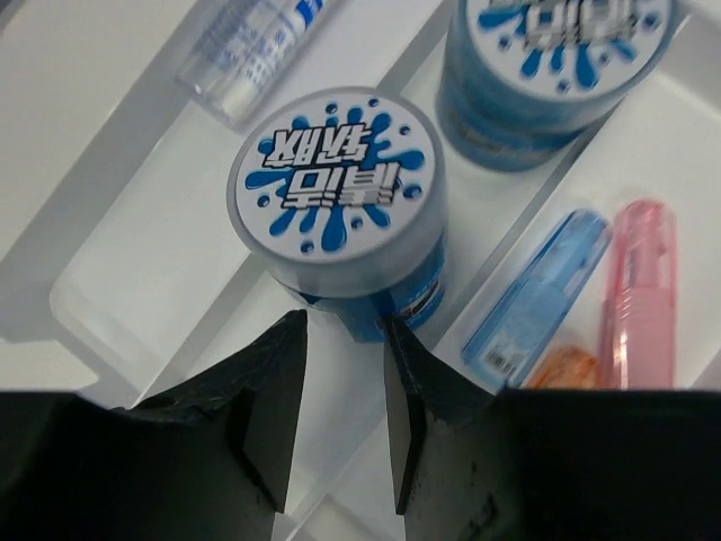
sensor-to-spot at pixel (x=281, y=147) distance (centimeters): 12.1
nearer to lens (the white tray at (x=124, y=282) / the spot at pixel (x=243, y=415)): spot at pixel (x=243, y=415)
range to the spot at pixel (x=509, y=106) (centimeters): 13.8
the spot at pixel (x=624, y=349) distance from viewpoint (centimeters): 18.3
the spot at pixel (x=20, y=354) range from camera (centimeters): 21.2
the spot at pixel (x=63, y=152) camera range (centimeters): 21.5
